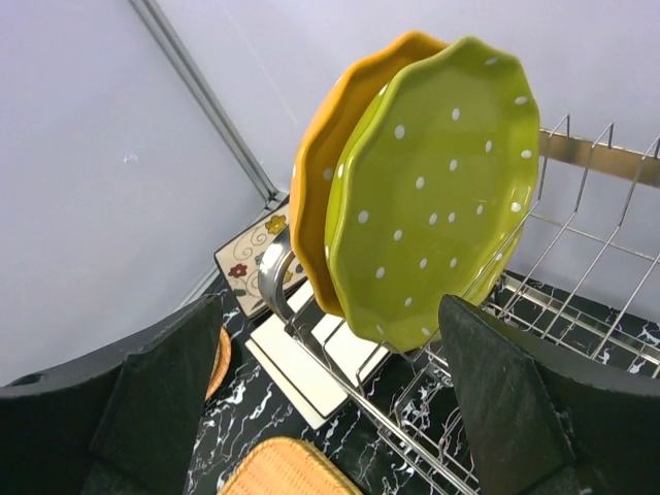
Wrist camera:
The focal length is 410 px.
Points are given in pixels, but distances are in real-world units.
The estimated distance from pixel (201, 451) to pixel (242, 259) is 0.365 meters.
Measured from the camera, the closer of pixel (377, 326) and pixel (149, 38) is pixel (377, 326).
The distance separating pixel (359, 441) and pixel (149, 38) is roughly 0.742 meters.
